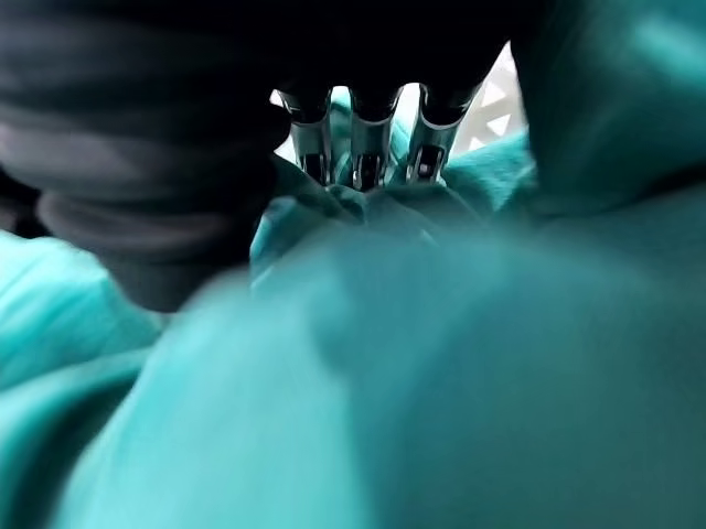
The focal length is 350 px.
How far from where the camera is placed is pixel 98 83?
0.036 metres

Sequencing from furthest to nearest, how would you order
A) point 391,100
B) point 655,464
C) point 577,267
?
1. point 391,100
2. point 577,267
3. point 655,464

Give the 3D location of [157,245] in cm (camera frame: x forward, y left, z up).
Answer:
(6.6, 3.4, 0.7)

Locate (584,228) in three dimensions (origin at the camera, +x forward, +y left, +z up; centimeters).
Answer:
(6.8, -4.9, 1.0)

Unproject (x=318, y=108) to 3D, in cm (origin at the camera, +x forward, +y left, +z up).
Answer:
(10.2, 0.5, 5.0)

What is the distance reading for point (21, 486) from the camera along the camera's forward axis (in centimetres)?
4.8

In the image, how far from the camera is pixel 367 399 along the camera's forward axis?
0.145 ft

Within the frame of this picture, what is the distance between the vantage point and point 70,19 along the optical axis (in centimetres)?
3.1

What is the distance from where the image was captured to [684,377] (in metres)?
0.040

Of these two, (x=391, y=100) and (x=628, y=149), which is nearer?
(x=628, y=149)

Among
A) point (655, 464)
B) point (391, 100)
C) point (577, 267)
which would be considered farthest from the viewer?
point (391, 100)

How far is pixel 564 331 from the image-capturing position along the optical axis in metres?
0.052

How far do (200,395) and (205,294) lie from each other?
31 mm

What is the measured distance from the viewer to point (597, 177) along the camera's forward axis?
0.069m

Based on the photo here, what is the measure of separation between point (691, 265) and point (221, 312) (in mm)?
74

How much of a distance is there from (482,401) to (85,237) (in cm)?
6.9

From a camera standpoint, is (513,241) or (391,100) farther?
(391,100)

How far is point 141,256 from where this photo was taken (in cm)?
6.8

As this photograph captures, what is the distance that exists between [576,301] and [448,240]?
0.076 feet

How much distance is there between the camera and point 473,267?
0.063 m

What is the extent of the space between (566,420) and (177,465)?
51mm

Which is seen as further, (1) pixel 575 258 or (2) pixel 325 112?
(2) pixel 325 112

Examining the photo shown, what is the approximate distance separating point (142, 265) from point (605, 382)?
0.264ft
